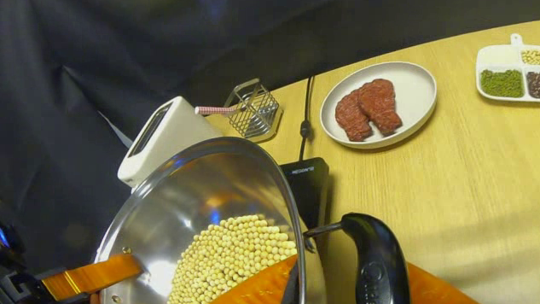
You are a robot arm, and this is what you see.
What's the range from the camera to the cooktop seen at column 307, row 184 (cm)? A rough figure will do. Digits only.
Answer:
35
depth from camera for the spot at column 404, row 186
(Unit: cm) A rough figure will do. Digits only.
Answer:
32
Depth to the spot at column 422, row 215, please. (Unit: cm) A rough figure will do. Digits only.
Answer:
28
